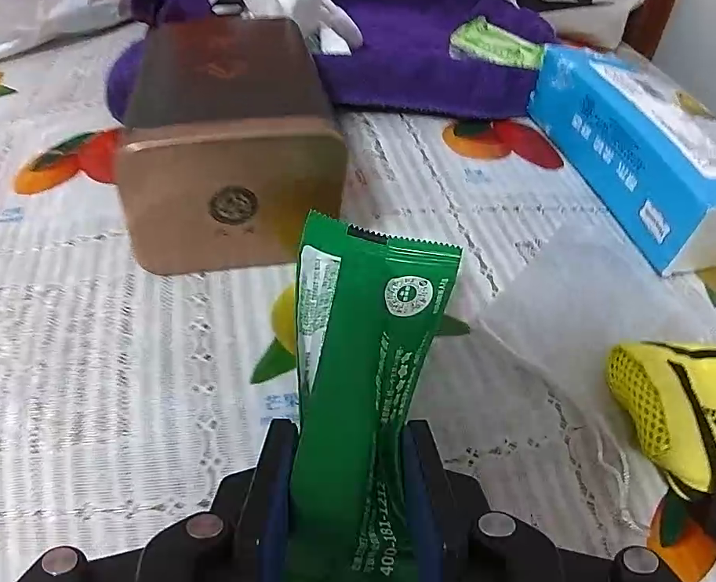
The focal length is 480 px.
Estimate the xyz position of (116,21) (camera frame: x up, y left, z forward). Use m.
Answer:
(0.242, 0.211, 0.340)

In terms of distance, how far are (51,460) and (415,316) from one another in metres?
0.12

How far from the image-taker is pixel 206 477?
134 mm

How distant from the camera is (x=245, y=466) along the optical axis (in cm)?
13.8

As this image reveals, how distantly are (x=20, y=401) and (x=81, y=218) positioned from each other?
0.308 ft

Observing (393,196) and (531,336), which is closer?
(531,336)

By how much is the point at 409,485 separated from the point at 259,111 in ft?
0.41

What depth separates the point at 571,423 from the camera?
0.16m

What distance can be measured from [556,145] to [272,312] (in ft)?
0.74

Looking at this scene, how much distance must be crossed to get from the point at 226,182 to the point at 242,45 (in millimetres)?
79

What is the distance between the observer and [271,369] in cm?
16.2

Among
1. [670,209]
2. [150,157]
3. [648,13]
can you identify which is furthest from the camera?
[648,13]

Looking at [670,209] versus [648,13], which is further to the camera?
[648,13]

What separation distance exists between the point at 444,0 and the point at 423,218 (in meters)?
0.33

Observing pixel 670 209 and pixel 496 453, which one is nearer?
pixel 496 453

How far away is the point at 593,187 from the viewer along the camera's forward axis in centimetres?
26.7

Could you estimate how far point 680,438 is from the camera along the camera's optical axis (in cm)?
13.2

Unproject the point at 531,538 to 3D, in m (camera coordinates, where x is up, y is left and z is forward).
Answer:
(-0.041, -0.029, 0.069)

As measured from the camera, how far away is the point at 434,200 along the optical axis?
0.772 feet

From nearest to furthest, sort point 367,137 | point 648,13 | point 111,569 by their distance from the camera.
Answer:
1. point 111,569
2. point 367,137
3. point 648,13

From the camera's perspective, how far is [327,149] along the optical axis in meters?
0.16

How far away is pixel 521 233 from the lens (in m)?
0.23

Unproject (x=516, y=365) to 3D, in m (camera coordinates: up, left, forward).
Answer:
(-0.028, -0.061, 0.178)
